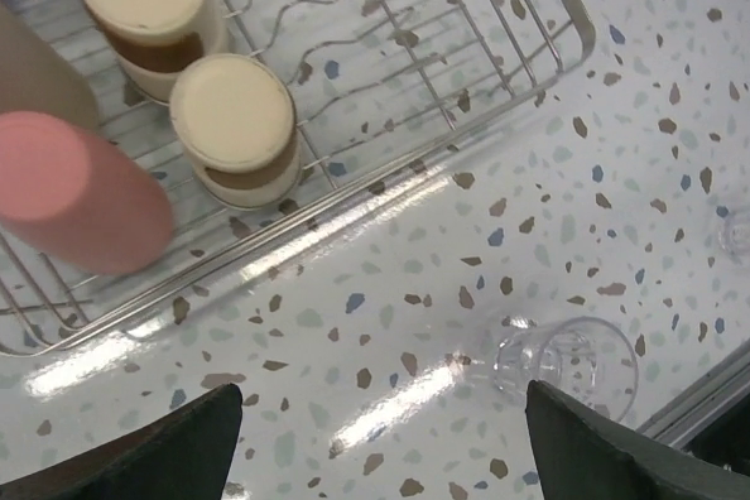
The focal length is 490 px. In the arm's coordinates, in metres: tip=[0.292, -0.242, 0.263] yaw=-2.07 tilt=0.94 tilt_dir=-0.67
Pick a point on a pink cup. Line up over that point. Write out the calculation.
Pink cup: pixel (77, 198)
Spot straight below the gripper: (325, 360)
Offset right in the image ≈ -0.127 m
Offset up in the image ≈ 0.080 m
Image right, in the arm's axes = (cos(yaw), sin(yaw)) = (cos(-2.07), sin(-2.07)) = (-0.479, -0.878)
Image up, in the arm's axes = (-sin(yaw), cos(yaw)) = (0.878, -0.479)
Move = offset right · image right + offset up · image up = -0.127 · (-0.479, -0.878) + 0.080 · (0.878, -0.479) = (0.131, 0.073) m
Goal = tip + move = (0.292, -0.242) + (0.131, 0.073) = (0.423, -0.169) m
Length of the move = √(0.131² + 0.073²) = 0.150 m
Lined up before moving (within 0.02 m)? 0.150 ≥ 0.02, so no
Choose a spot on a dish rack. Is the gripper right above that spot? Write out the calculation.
Dish rack: pixel (394, 81)
Spot straight below the gripper: (325, 360)
Offset right in the image ≈ 0.050 m
Offset up in the image ≈ 0.231 m
Image right, in the arm's axes = (cos(yaw), sin(yaw)) = (cos(-2.07), sin(-2.07)) = (-0.479, -0.878)
Image up, in the arm's axes = (-sin(yaw), cos(yaw)) = (0.878, -0.479)
Move = offset right · image right + offset up · image up = 0.050 · (-0.479, -0.878) + 0.231 · (0.878, -0.479) = (0.179, -0.155) m
Goal = tip + move = (0.292, -0.242) + (0.179, -0.155) = (0.471, -0.397) m
Length of the move = √(0.179² + (-0.155)²) = 0.237 m
Lined up (within 0.02 m)? 0.237 ≥ 0.02, so no
